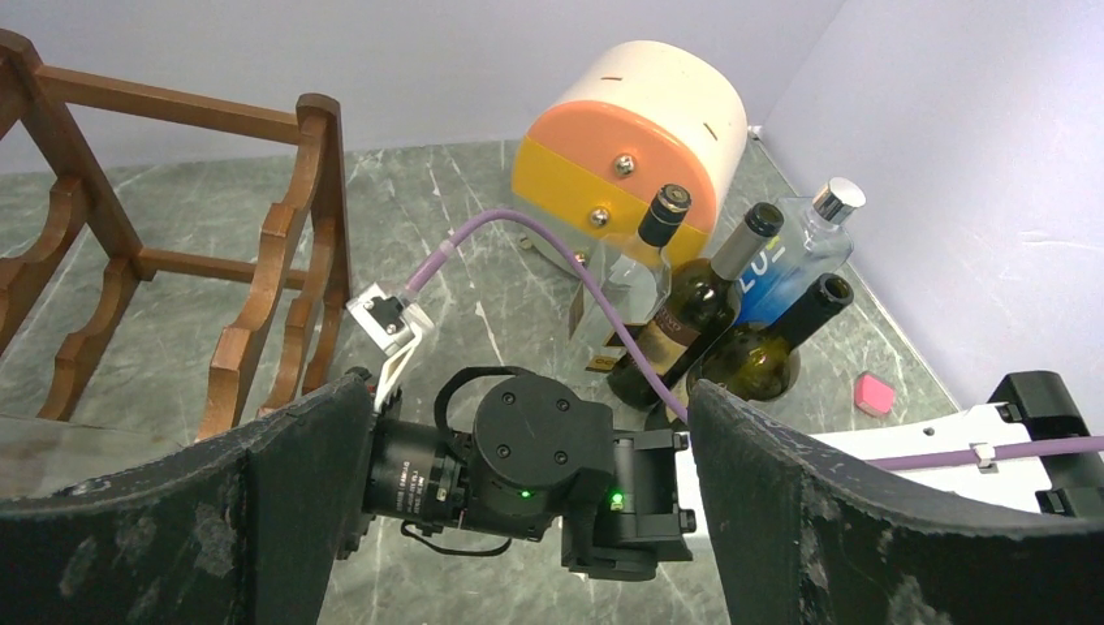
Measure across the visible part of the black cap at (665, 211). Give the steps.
True size ≈ 5.2 cm
Endpoints: (650, 243), (679, 185)
Size in the image = √((679 - 650)² + (243 - 185)²) = 65 px
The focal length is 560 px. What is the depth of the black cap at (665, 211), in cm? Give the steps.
Distance from the camera = focal length · true size / size in the image = 560 · 5.2 / 65 = 44.8 cm
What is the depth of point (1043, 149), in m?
0.679
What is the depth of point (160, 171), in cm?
67.0
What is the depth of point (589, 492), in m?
0.287
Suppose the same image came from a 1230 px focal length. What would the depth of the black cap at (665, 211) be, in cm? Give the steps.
Distance from the camera = focal length · true size / size in the image = 1230 · 5.2 / 65 = 98.4 cm
